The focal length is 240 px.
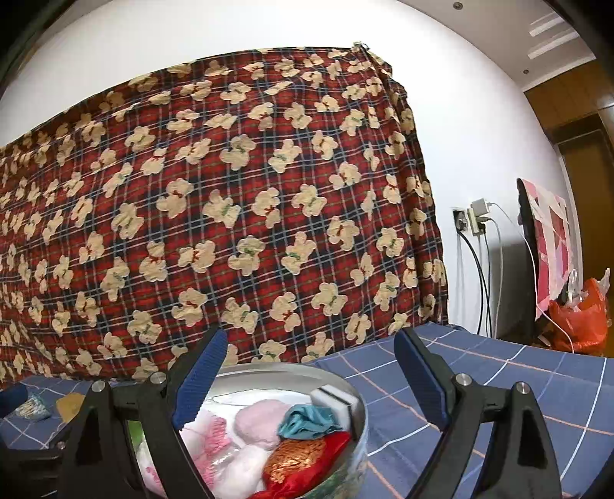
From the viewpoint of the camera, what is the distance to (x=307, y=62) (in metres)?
0.506

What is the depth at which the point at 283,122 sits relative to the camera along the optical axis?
46.2cm

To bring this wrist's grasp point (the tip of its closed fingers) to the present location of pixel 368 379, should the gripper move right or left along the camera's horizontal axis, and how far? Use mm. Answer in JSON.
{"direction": "right", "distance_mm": 97}

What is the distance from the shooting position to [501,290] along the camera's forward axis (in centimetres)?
67.3

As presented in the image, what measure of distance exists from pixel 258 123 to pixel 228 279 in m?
0.327

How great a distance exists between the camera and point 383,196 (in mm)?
543

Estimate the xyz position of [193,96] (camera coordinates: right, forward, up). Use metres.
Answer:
(-0.276, 0.403, 0.398)

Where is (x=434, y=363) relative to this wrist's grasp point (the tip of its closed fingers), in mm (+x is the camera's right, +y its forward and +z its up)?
(48, -51, -2)

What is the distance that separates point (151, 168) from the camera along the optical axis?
36.8 cm

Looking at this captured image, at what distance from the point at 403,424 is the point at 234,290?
0.363 metres

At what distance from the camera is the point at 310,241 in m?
0.484

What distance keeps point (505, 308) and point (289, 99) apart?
103.4 cm

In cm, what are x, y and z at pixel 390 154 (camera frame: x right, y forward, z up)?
(21.6, 55.6, 29.3)

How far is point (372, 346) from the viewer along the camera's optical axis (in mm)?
485

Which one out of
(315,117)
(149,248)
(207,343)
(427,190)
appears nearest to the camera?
(207,343)

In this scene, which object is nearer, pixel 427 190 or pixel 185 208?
pixel 185 208

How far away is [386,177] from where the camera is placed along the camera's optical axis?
548mm

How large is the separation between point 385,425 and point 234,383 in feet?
0.748

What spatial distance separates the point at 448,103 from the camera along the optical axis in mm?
666

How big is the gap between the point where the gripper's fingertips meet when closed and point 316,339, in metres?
0.374

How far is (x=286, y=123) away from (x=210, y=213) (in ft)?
0.875

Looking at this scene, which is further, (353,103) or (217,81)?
(353,103)

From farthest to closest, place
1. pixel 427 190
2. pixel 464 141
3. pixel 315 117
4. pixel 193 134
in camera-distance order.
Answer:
pixel 464 141
pixel 427 190
pixel 315 117
pixel 193 134

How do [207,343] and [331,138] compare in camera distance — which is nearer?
[207,343]

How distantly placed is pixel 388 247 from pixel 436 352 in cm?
26.8

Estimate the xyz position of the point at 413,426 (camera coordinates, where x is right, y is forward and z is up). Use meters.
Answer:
(0.120, 0.207, -0.188)

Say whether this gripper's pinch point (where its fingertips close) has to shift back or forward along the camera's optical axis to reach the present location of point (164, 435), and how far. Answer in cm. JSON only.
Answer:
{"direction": "back", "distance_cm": 8.5}
